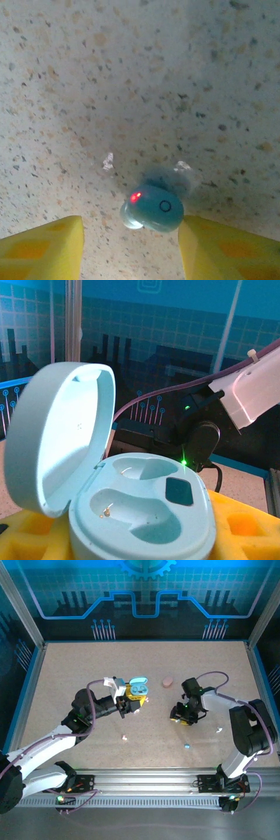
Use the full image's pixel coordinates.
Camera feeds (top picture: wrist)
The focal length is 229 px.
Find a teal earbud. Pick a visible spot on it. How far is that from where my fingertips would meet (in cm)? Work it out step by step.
Where the fingertips would meet: at (130, 226), depth ≈ 9.3 cm
Teal earbud: at (153, 208), depth ≈ 8.7 cm
Ahead = object depth − fingertip depth = 8.7 − 9.3 = -0.6 cm
Right of the fingertips ≈ 0.8 cm
Down from the fingertips ≈ -1.0 cm
Straight-line distance = √(ahead² + right² + down²) = √((-0.6)² + 0.8² + (-1.0)²) = 1.4 cm
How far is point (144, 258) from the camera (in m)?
0.116
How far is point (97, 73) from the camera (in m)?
0.079
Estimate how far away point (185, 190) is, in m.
0.087
